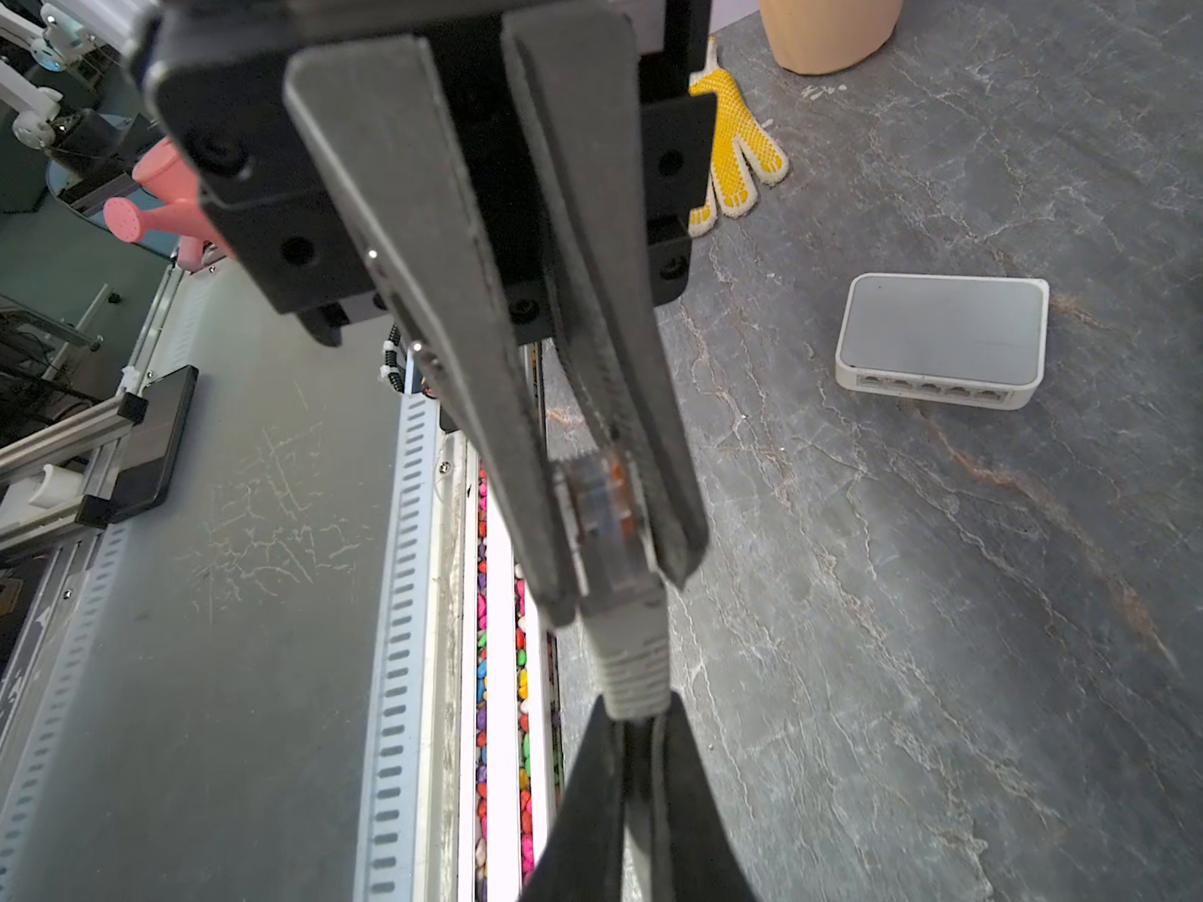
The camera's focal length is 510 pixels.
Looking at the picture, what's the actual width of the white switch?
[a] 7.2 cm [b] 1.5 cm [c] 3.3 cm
a

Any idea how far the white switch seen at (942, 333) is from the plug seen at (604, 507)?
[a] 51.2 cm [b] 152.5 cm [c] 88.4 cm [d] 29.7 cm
d

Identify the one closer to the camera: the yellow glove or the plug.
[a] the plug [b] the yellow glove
a

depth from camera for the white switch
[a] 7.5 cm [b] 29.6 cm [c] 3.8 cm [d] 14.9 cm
b

